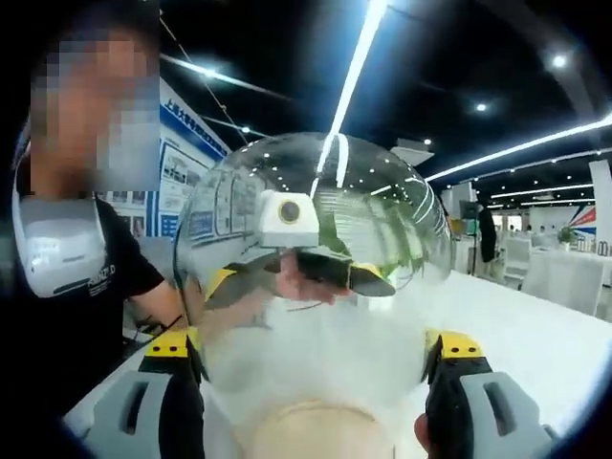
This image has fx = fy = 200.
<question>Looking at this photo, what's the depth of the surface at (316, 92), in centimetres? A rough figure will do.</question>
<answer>roughly 232 centimetres</answer>
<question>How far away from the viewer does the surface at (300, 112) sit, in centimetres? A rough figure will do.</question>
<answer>roughly 285 centimetres</answer>
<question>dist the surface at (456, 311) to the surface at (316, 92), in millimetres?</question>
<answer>roughly 2941 millimetres</answer>
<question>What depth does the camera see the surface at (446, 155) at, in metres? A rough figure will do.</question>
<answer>roughly 3.39 metres</answer>
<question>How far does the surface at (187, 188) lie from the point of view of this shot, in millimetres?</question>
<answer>roughly 2237 millimetres</answer>
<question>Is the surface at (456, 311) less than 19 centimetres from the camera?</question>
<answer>no</answer>
